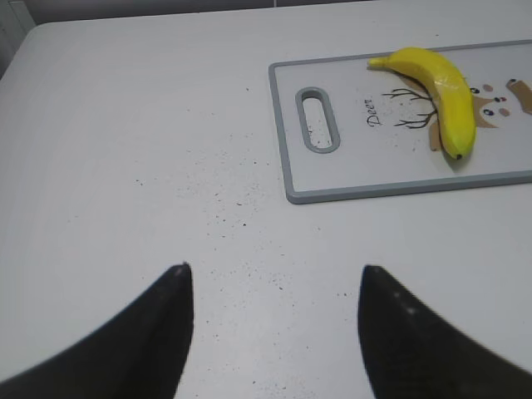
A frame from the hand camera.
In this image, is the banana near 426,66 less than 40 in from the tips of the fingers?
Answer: Yes
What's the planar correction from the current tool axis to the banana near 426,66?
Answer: 7.0 in right, 1.5 in up
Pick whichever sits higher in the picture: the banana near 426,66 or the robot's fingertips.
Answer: The banana near 426,66
